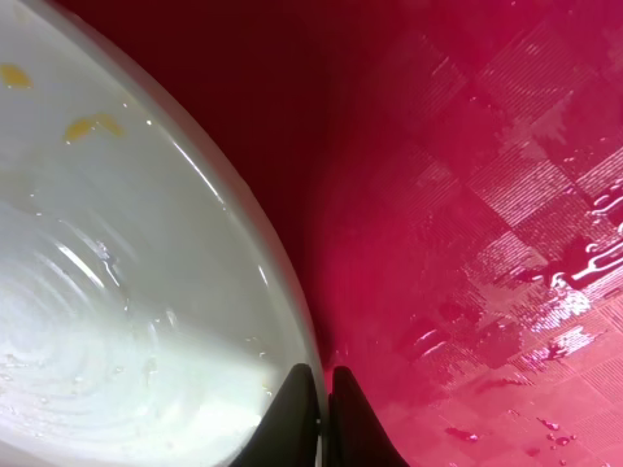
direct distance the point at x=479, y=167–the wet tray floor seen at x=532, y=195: 10 millimetres
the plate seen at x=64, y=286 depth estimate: 103 millimetres
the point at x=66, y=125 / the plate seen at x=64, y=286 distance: 42 millimetres
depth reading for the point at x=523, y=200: 72 millimetres
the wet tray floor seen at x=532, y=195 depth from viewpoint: 71 millimetres
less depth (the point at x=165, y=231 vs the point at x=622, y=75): The point at x=622, y=75
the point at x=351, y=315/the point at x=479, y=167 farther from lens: The point at x=351, y=315
